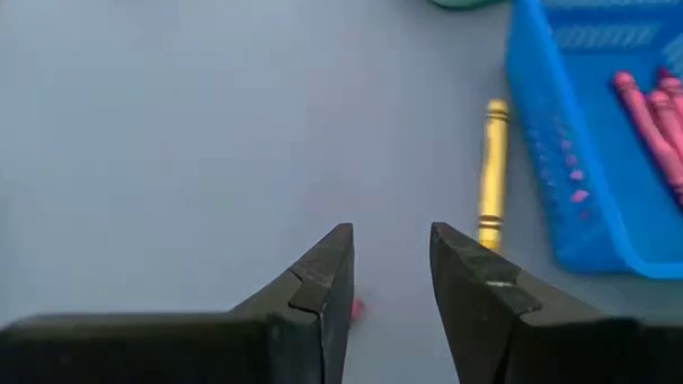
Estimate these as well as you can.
**Compute the displacement from the fingertips to the yellow crayon at x=497, y=117 in the end-effector frame. Reply in plain English.**
The arm brings its fingertips to the yellow crayon at x=497, y=117 by translating the gripper 0.062 m right, 0.019 m up and 0.095 m forward.

**Quick check: fingertips to the pink crayon at x=670, y=162, along the approach axis, how far? Reply in plain English.**
The approach-axis offset between the TCP and the pink crayon at x=670, y=162 is 0.073 m.

**To line the hand up with the pink crayon at x=670, y=162, how far left or right, and how far up or down? Reply in plain English.**
Pointing the fingers straight at the pink crayon at x=670, y=162 calls for a shift of 0.141 m right and 0.001 m up.

